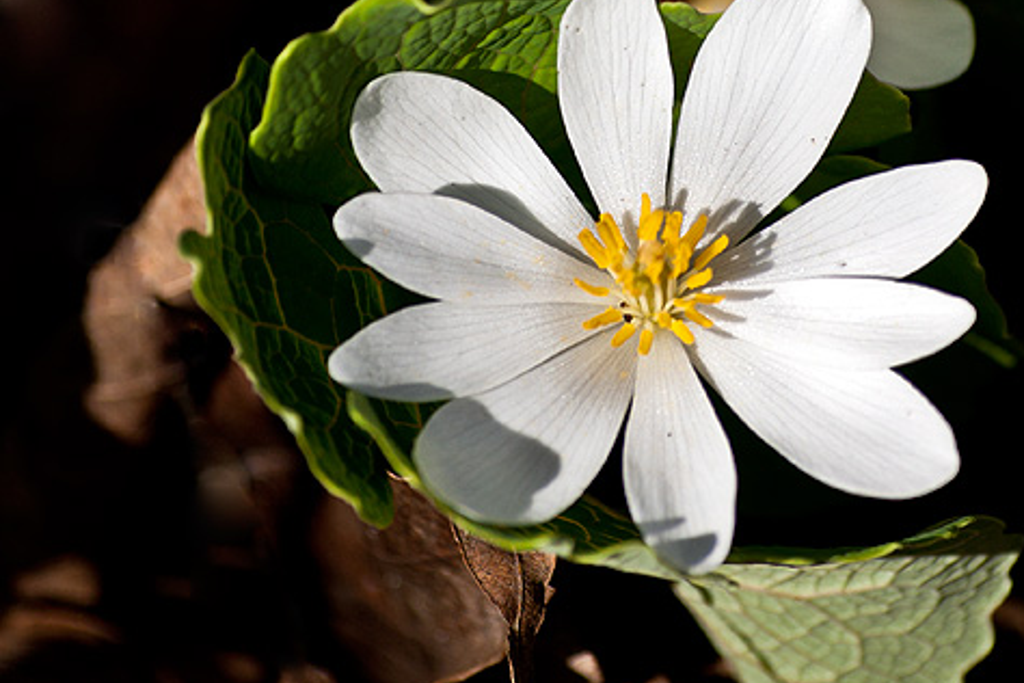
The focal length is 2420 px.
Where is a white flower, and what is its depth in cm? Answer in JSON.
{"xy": [655, 266], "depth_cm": 14.7}
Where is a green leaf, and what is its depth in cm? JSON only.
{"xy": [316, 173], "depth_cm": 14.9}
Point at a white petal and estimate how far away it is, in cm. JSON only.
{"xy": [770, 89], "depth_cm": 14.7}
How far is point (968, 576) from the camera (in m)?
0.147
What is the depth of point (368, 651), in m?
0.179
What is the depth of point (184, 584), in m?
0.192
